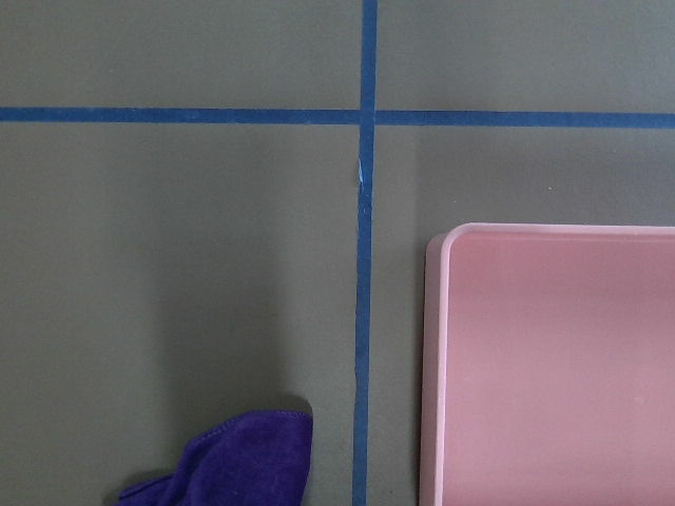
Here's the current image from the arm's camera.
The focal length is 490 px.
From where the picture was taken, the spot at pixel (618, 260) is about 33.8 centimetres away.
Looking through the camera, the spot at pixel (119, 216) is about 34.4 centimetres away.
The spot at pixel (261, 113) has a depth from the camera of 33.8 centimetres.
